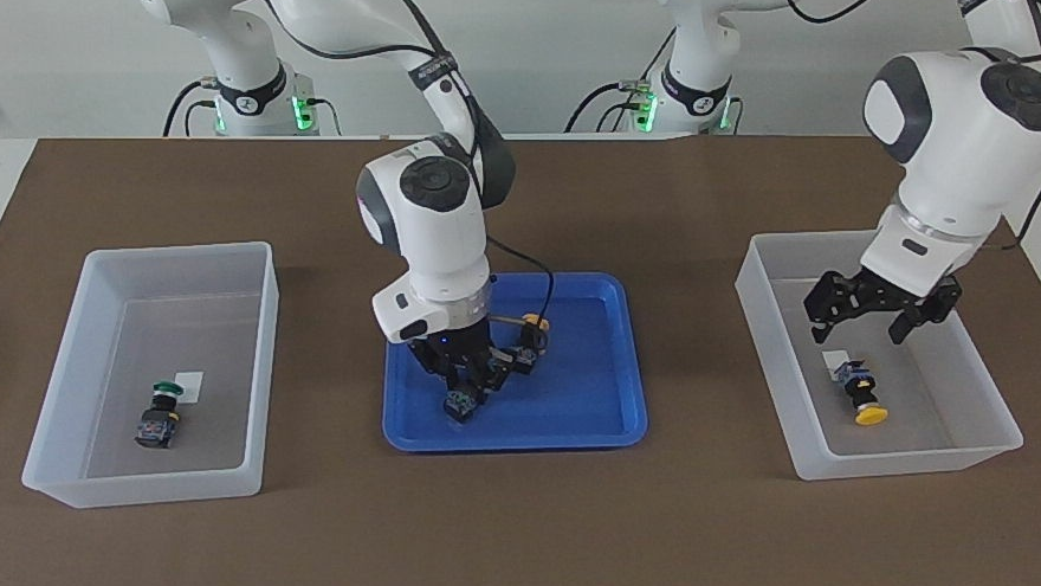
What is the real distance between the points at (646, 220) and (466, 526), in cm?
55.5
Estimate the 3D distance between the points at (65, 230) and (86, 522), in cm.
47.3
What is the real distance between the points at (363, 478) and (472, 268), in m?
0.326
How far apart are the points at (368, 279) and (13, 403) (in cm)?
48.4
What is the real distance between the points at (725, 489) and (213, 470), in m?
0.634
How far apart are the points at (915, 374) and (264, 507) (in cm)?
87.4
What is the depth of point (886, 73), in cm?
68.7
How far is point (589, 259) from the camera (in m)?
1.099
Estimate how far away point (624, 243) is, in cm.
111.7
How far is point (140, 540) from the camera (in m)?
0.843
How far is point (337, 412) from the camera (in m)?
0.943
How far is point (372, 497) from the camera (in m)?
0.878
